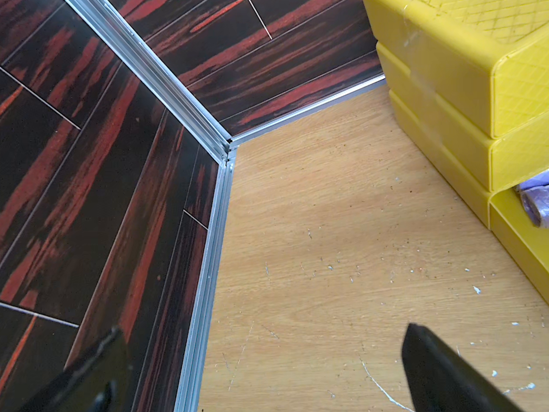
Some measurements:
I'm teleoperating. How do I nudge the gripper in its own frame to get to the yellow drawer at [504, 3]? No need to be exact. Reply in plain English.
The yellow drawer at [504, 3] is 0.17 metres right, 0.10 metres up and 0.17 metres forward.
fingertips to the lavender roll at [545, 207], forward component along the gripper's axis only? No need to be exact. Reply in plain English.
0.17 metres from the fingertips.
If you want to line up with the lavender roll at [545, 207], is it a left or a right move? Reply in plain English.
It's right for the lavender roll at [545, 207].
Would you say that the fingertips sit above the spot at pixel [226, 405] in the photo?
Yes.
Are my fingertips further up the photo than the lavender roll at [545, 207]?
No.
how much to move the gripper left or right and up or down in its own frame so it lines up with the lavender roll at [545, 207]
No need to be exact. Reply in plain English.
The alignment correction needed for the lavender roll at [545, 207] in the end effector's frame is 0.27 metres right and 0.06 metres down.
